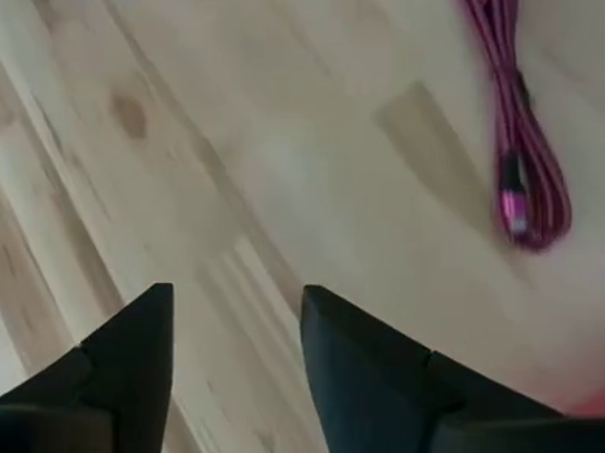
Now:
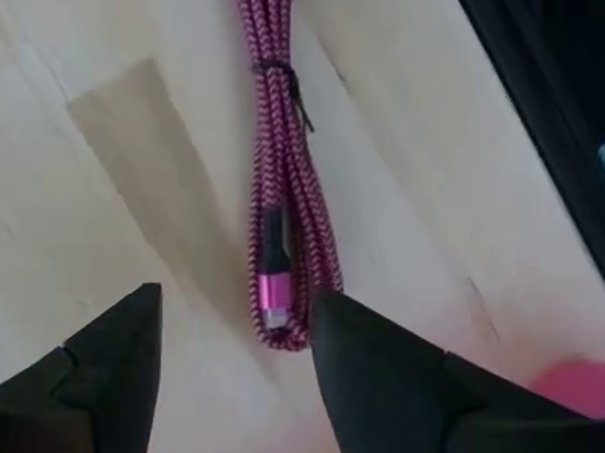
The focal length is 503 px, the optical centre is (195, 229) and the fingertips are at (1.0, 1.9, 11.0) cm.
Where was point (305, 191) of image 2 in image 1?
[534, 142]
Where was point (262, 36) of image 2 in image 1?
[493, 51]
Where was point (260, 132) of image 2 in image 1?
[497, 110]
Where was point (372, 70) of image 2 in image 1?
[587, 62]
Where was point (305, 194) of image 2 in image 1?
[534, 144]
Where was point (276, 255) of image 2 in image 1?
[514, 182]
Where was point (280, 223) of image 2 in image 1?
[516, 163]
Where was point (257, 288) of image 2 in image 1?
[501, 205]
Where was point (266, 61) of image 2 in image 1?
[498, 67]
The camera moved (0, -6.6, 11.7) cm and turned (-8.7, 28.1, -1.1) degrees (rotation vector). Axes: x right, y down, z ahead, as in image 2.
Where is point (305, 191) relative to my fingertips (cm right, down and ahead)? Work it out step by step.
In image 1: (534, 142)
Lens distortion: small
Without the rotation = (534, 142) rotated by (8.7, -28.1, 1.1) degrees = (254, 85)
Shift in y = 85 - 191 = -106 px
Pixels from centre = 85 - 229 = -144 px
Depth = (focal length · move down - pixels from centre · move ahead) / shift = (503 · (-6.6) - (-144) · 11.7) / (-106) = (-3319.8 - (-1684.8)) / (-106) = -1635 / (-106) = 15.4 cm
Right of the camera = (x - centre x) · depth / focal length = (305 - 195) · 15.4 / 503 = 3.4 cm
Down from the camera = (y - centre y) · depth / focal length = (191 - 229) · 15.4 / 503 = -1.2 cm
Offset = (right, down, depth) - fingertips = (3.4, -1.2, 15.4) - (1.0, 1.9, 11.0) = (2.4, -3.1, 4.4) cm
Would closing now pinch that exact spot? no
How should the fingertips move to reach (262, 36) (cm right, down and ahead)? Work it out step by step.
In image 1: (493, 51)
Lens distortion: too large to triangulate
Depth ≈ 14.9 cm
Right of the camera = (x - centre x) · depth / focal length = (262 - 195) · 14.9 / 503 = 2.0 cm
Down from the camera = (y - centre y) · depth / focal length = (36 - 229) · 14.9 / 503 = -5.7 cm
Offset = (right, down, depth) - fingertips = (2.0, -5.7, 14.9) - (1.0, 1.9, 11.0) = (1.0, -7.6, 3.9) cm
Would closing now pinch that exact spot? no
